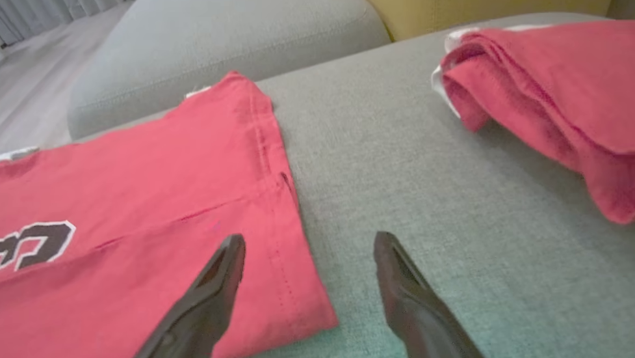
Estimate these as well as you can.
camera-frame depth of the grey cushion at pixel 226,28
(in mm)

~525 mm

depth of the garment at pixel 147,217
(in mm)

~181 mm

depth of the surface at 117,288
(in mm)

~148 mm

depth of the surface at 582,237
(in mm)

~134 mm

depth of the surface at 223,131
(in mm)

~232 mm

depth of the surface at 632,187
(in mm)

~111 mm

